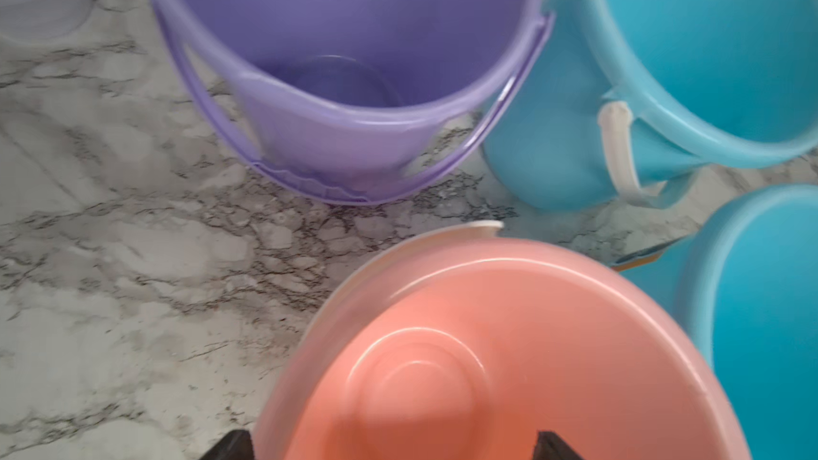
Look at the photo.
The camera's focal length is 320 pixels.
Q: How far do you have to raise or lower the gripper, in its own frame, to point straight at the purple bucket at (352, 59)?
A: up: 11.4 centimeters
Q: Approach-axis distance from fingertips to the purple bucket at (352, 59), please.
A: 32.2 centimeters
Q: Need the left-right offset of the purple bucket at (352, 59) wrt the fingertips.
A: left: 3.6 centimeters
